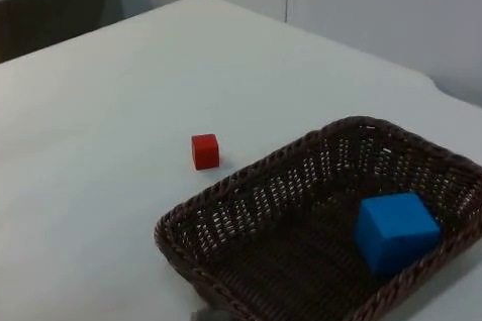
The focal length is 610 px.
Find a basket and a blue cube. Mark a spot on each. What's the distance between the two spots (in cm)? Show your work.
Basket: pixel (192, 247), depth ≈ 56.3 cm
Blue cube: pixel (396, 230), depth ≈ 52.8 cm
Difference in the image plane ≈ 17.4 cm
Depth difference = 56.3 - 52.8 = 3.5 cm
Total distance = √(difference in the image plane² + depth difference²) = √(17.4² + 3.5²) = 17.7 cm
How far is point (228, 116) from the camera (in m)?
0.818
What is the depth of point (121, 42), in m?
1.021
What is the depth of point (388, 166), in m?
0.649
